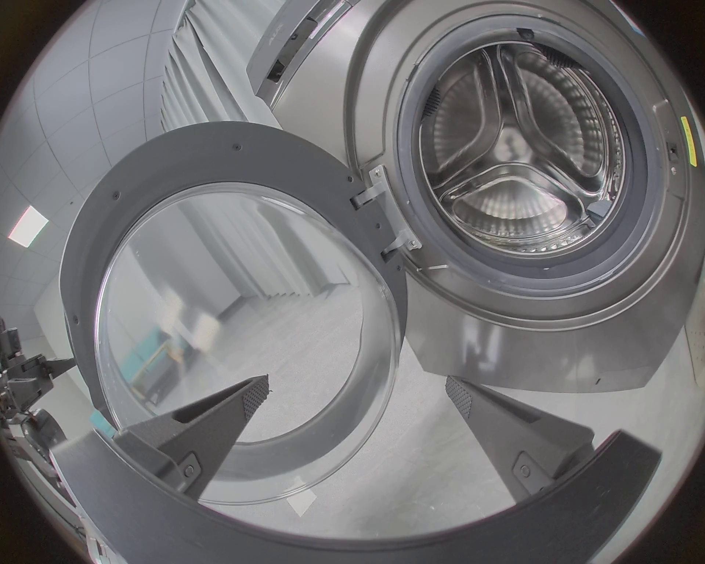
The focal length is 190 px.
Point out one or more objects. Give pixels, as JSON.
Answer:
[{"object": "door", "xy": [213, 153]}]

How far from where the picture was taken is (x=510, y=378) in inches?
11.54

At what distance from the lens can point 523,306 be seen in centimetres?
18.9

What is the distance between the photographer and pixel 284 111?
232 millimetres

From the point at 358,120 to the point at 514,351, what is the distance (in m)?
0.418

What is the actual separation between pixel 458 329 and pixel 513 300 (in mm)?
127

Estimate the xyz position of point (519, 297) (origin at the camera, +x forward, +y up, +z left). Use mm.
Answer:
(190, -20, -206)

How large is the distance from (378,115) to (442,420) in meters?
0.594

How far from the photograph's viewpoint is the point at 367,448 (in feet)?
1.312

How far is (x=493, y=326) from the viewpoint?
25.0 centimetres

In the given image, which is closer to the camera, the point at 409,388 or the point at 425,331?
the point at 425,331

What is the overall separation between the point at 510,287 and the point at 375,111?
269mm

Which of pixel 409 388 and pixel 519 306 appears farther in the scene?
pixel 409 388

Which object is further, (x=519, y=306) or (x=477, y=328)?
(x=477, y=328)

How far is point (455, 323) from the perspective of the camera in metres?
0.302

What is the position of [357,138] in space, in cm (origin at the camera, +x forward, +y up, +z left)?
(21.3, 18.7, -0.6)

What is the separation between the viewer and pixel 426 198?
0.219 meters

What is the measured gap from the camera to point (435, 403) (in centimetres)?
42.3
